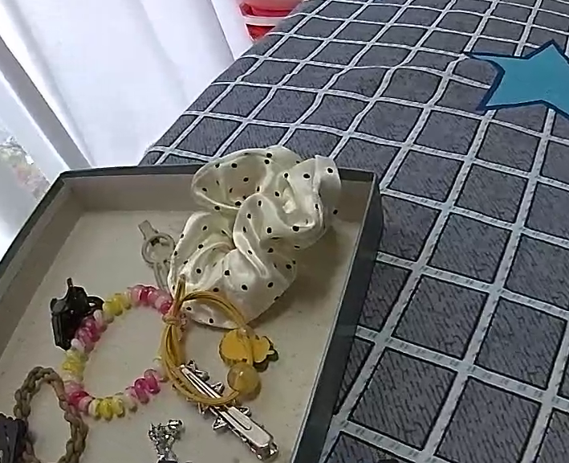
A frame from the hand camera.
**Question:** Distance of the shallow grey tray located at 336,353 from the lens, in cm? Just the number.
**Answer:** 18.8

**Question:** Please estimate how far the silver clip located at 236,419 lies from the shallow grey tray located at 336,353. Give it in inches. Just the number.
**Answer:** 2.0

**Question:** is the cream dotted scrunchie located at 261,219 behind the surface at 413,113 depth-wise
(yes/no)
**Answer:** No

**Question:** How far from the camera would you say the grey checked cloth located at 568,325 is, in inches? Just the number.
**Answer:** 7.6

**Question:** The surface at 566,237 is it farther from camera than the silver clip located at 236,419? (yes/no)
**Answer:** Yes

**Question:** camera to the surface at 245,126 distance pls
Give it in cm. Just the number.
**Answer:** 35.1

